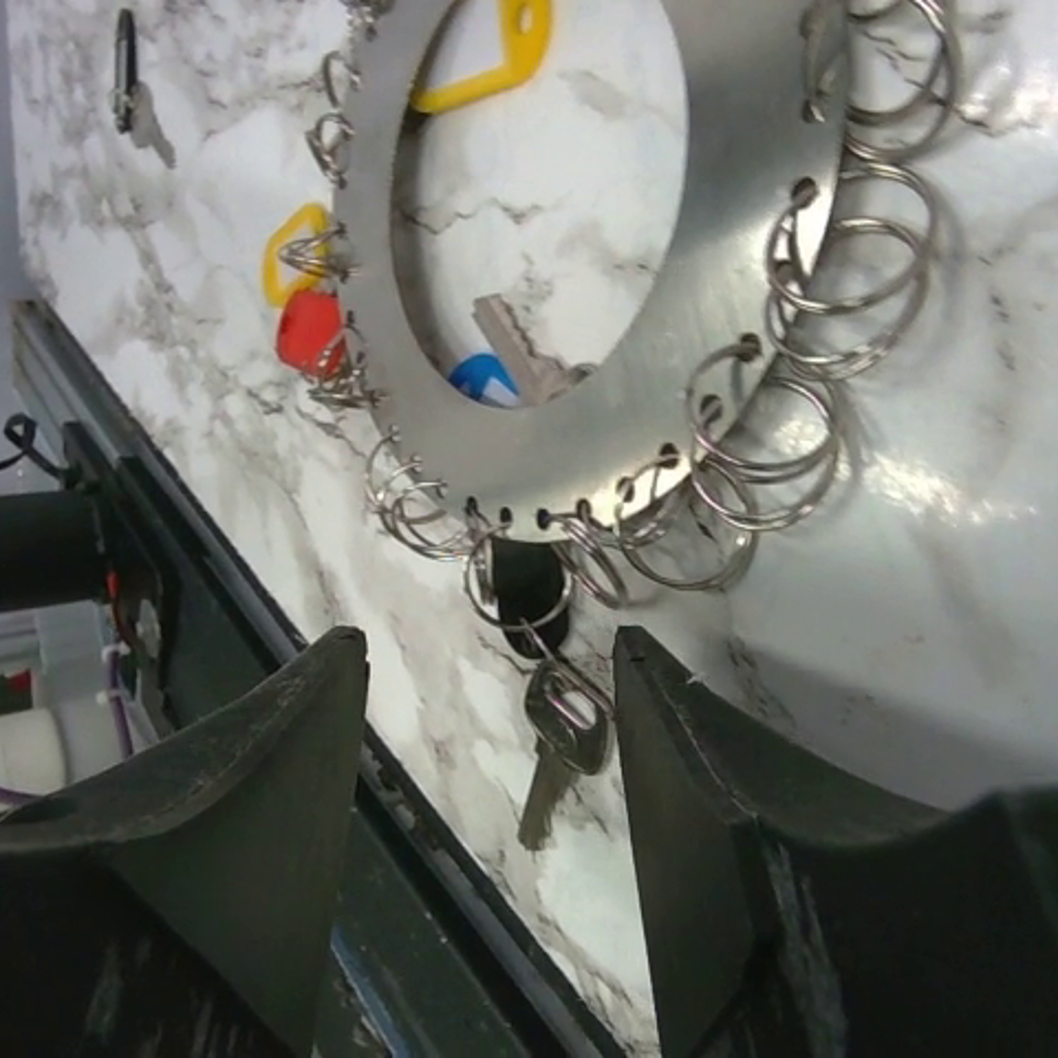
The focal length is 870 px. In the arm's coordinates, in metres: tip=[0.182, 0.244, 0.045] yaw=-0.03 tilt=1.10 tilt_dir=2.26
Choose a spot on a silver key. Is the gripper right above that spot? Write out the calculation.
Silver key: at (571, 748)
Spot straight below the gripper: (627, 618)
Error right in the image: about -0.017 m
Error up in the image: about -0.033 m
Image right, in the arm's axes = (cos(yaw), sin(yaw)) = (cos(-0.03), sin(-0.03)) = (1.000, -0.030)
Image up, in the arm's axes = (-sin(yaw), cos(yaw)) = (0.030, 1.000)
Move = error right * image right + error up * image up = -0.017 * (1.000, -0.030) + (-0.033) * (0.030, 1.000) = (-0.018, -0.032) m
Goal = tip + move = (0.182, 0.244) + (-0.018, -0.032) = (0.164, 0.212) m
Length of the move = sqrt((-0.018)^2 + (-0.032)^2) = 0.037 m
Lined up (within 0.02 m)? 0.037 >= 0.02, so no
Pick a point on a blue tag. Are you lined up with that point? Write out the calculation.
Blue tag: at (479, 375)
Spot straight below the gripper: (627, 618)
Error right in the image: about -0.041 m
Error up in the image: about 0.048 m
Image right, in the arm's axes = (cos(yaw), sin(yaw)) = (cos(-0.03), sin(-0.03)) = (1.000, -0.030)
Image up, in the arm's axes = (-sin(yaw), cos(yaw)) = (0.030, 1.000)
Move = error right * image right + error up * image up = -0.041 * (1.000, -0.030) + 0.048 * (0.030, 1.000) = (-0.040, 0.049) m
Goal = tip + move = (0.182, 0.244) + (-0.040, 0.049) = (0.142, 0.293) m
Length of the move = sqrt((-0.040)^2 + 0.049^2) = 0.063 m
Lined up (within 0.02 m)? 0.063 >= 0.02, so no
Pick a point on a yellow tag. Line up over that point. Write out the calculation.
Yellow tag: at (523, 42)
Spot straight below the gripper: (627, 618)
Error right in the image: about -0.024 m
Error up in the image: about 0.112 m
Image right, in the arm's axes = (cos(yaw), sin(yaw)) = (cos(-0.03), sin(-0.03)) = (1.000, -0.030)
Image up, in the arm's axes = (-sin(yaw), cos(yaw)) = (0.030, 1.000)
Move = error right * image right + error up * image up = -0.024 * (1.000, -0.030) + 0.112 * (0.030, 1.000) = (-0.021, 0.113) m
Goal = tip + move = (0.182, 0.244) + (-0.021, 0.113) = (0.161, 0.357) m
Length of the move = sqrt((-0.021)^2 + 0.113^2) = 0.115 m
Lined up before the move (within 0.02 m)? 0.115 >= 0.02, so no
